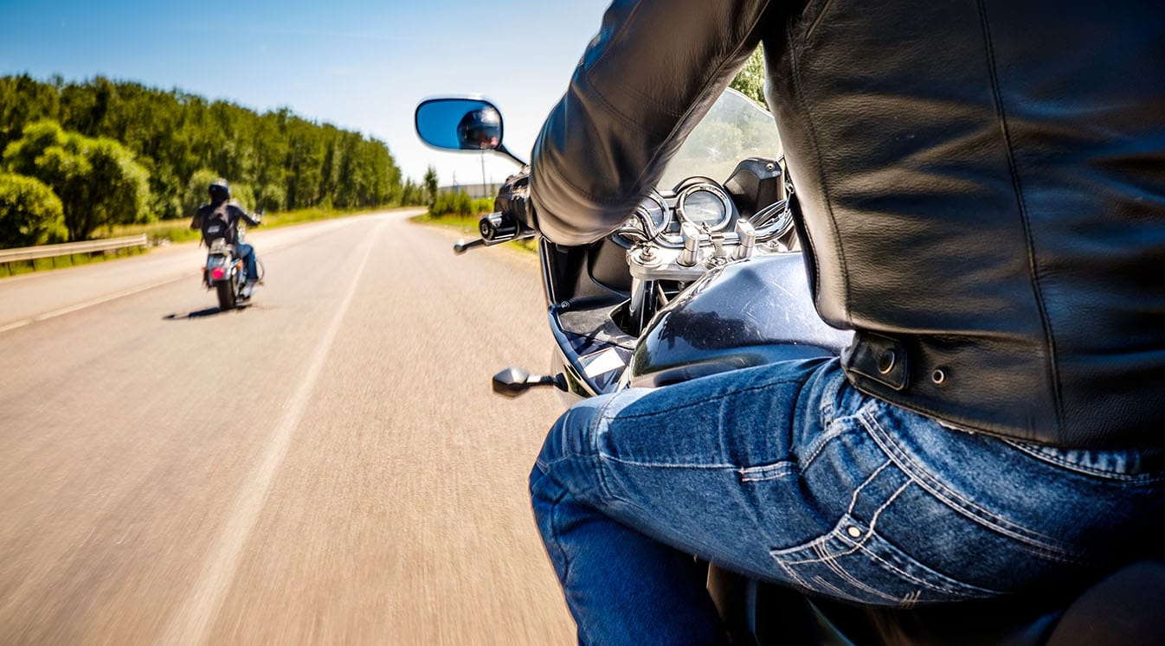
Compare the depth of the motorcycle fuel tank at (x=735, y=323) and the point at (x=854, y=171); which is closer to the camera?
(1) the motorcycle fuel tank at (x=735, y=323)
(2) the point at (x=854, y=171)
2
Is the point at (x=930, y=379) nearer to the point the photo was taken from than the point at (x=722, y=515)?
(1) Yes
(2) No
1
At what distance from the camera does the point at (x=780, y=470) appear?
(1) 1248 mm
(2) 1836 mm
(3) 577 mm
(4) 849 mm
4
distance the point at (x=854, y=171) and the point at (x=930, y=379)
(1) 143 mm
(2) 321 mm
(3) 214 mm
3
